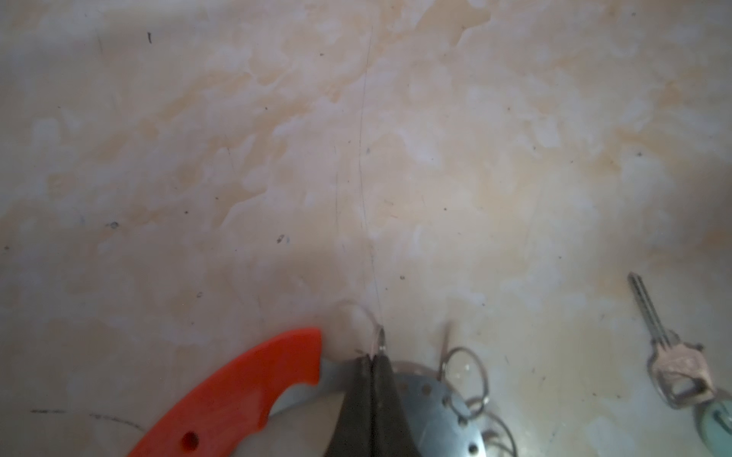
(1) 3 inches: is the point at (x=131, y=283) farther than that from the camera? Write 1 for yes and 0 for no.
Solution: 1
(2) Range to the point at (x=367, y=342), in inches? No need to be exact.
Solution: 4 inches
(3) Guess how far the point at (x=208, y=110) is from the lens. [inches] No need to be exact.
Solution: 5 inches
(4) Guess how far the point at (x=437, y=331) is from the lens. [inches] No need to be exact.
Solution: 4 inches
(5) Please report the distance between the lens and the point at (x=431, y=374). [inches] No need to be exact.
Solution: 4 inches
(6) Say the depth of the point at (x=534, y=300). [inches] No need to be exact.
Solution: 5 inches
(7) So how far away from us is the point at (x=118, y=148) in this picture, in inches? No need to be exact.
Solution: 5 inches
